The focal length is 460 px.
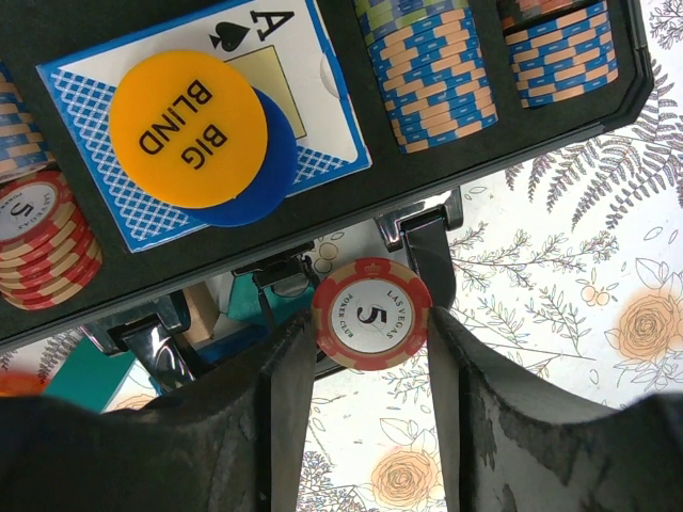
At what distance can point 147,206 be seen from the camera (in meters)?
0.163

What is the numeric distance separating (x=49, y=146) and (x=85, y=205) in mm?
22

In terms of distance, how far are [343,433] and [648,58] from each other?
23.3 cm

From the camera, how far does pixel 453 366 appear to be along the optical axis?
0.310ft

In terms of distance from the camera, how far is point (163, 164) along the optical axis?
153mm

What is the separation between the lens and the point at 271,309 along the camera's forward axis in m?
0.210

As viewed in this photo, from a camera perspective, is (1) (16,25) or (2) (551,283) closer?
(1) (16,25)

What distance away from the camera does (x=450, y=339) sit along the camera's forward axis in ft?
0.358

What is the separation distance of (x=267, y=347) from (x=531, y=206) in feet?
0.599

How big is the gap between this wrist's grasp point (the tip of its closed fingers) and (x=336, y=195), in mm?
52

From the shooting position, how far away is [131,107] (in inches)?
5.86

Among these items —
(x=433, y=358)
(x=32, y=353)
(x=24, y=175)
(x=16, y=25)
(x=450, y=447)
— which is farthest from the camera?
(x=32, y=353)

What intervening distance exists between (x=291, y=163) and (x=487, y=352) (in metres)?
0.093

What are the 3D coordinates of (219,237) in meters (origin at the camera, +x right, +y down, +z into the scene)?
(-0.045, -0.007, 0.175)

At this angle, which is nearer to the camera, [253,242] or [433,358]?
[433,358]

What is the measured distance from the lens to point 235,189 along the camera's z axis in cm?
15.6

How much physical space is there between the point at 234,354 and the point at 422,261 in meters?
0.097

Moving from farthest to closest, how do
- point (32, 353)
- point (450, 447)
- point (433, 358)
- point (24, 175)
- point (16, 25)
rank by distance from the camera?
1. point (32, 353)
2. point (24, 175)
3. point (16, 25)
4. point (433, 358)
5. point (450, 447)

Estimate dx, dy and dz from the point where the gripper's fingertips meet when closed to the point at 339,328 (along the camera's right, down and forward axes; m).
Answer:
(-0.010, 0.004, 0.002)

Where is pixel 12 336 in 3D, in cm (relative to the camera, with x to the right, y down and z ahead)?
(-12.2, 3.0, 17.9)

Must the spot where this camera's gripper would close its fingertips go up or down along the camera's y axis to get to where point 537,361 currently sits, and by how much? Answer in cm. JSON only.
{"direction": "down", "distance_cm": 4.1}

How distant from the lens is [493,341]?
0.837 ft

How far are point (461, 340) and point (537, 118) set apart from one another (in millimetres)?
112

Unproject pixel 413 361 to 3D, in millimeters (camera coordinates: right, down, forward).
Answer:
(40, 58, 254)

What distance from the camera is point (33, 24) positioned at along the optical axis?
15.5cm

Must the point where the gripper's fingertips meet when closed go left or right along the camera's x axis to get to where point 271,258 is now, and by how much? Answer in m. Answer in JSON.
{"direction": "left", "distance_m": 0.036}
